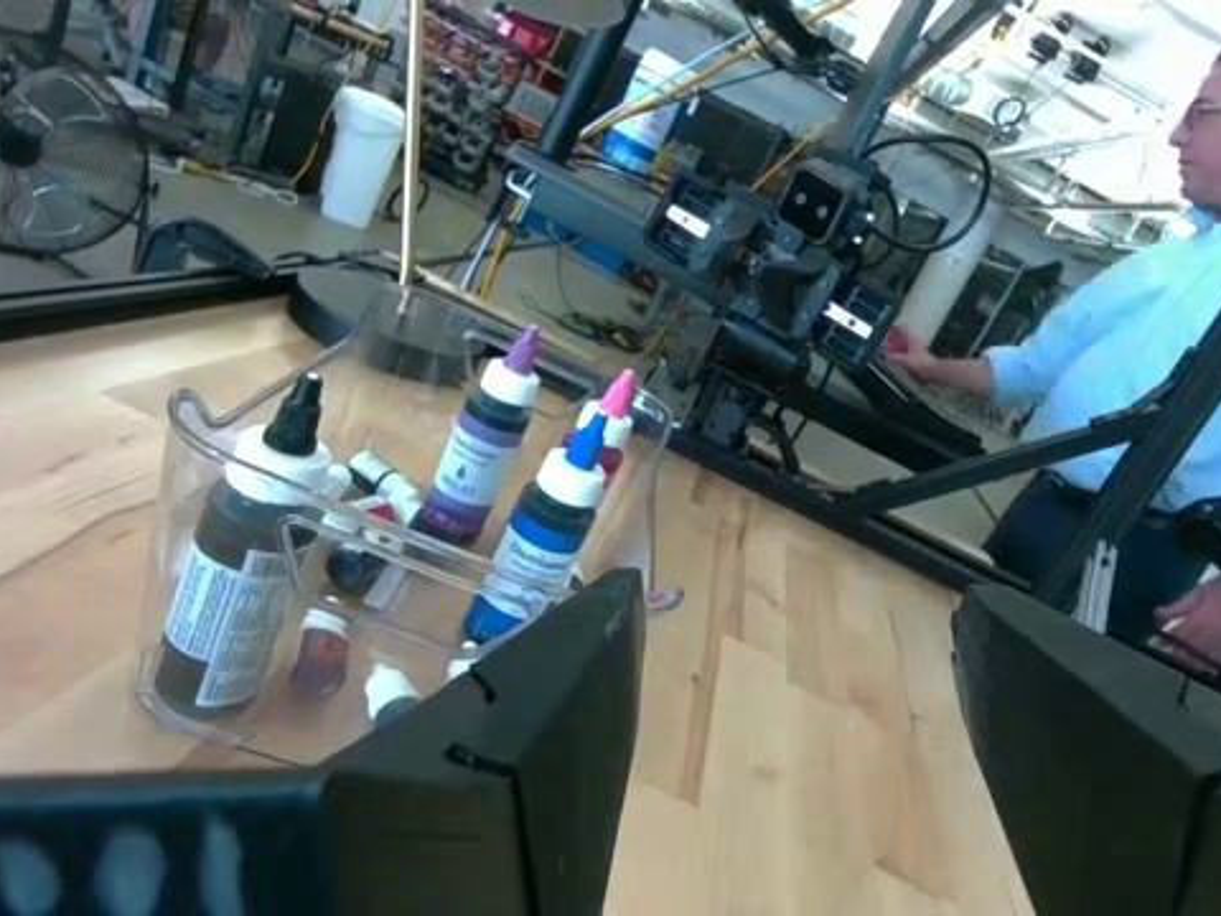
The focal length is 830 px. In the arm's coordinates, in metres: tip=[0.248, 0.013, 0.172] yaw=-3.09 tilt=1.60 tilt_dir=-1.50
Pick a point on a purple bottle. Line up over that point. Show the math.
Purple bottle: at (484, 451)
Spot straight below the gripper: below the image
Error right in the image ~ -0.095 m
Error up in the image ~ 0.315 m
Image right, in the arm's axes = (cos(yaw), sin(yaw)) = (cos(-3.09), sin(-3.09)) = (-0.999, -0.052)
Image up, in the arm's axes = (-sin(yaw), cos(yaw)) = (0.052, -0.999)
Move = error right * image right + error up * image up = -0.095 * (-0.999, -0.052) + 0.315 * (0.052, -0.999) = (0.111, -0.310) m
Goal = tip + move = (0.248, 0.013) + (0.111, -0.310) = (0.359, -0.297) m
Distance to move = sqrt(0.111**2 + (-0.310)**2) = 0.329 m
Lined up to begin with (within 0.02 m)? 0.329 >= 0.02, so no
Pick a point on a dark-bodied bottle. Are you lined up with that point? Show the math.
Dark-bodied bottle: at (230, 578)
Spot straight below the gripper: below the image
Error right in the image ~ -0.123 m
Error up in the image ~ 0.134 m
Image right, in the arm's axes = (cos(yaw), sin(yaw)) = (cos(-3.09), sin(-3.09)) = (-0.999, -0.052)
Image up, in the arm's axes = (-sin(yaw), cos(yaw)) = (0.052, -0.999)
Move = error right * image right + error up * image up = -0.123 * (-0.999, -0.052) + 0.134 * (0.052, -0.999) = (0.130, -0.127) m
Goal = tip + move = (0.248, 0.013) + (0.130, -0.127) = (0.378, -0.114) m
Distance to move = sqrt(0.130**2 + (-0.127)**2) = 0.182 m
Lined up (within 0.02 m)? 0.182 >= 0.02, so no
